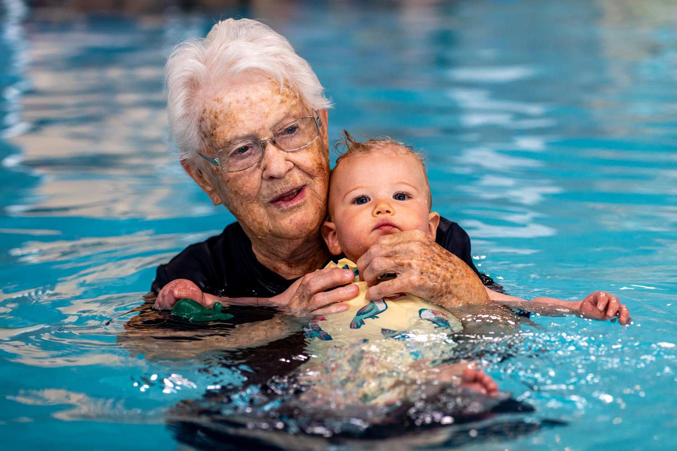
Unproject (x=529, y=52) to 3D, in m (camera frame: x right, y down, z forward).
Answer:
(2.77, -2.52, 11.62)

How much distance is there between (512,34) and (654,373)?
37.5ft

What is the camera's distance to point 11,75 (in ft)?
36.1

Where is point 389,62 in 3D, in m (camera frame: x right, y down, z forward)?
(0.72, -2.28, 11.22)

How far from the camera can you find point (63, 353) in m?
3.24

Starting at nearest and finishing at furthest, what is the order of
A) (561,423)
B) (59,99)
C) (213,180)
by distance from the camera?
1. (561,423)
2. (213,180)
3. (59,99)

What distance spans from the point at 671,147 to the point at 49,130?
585cm

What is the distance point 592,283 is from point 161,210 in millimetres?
3098

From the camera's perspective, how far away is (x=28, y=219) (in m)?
5.51

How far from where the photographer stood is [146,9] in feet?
59.7

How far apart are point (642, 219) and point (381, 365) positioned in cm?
296

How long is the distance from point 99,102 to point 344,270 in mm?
7174

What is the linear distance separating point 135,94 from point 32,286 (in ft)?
19.4

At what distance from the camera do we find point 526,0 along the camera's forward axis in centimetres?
1833

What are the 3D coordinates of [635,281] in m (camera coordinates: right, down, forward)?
(1.42, 0.27, 3.83)

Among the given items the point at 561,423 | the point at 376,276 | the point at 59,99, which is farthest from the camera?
the point at 59,99

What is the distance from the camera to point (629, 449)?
2.45m

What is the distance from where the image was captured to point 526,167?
6.27m

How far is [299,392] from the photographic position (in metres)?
2.56

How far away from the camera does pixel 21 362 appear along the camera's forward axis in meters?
3.22

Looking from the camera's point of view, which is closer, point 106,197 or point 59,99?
point 106,197

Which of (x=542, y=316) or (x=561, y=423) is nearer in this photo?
(x=561, y=423)
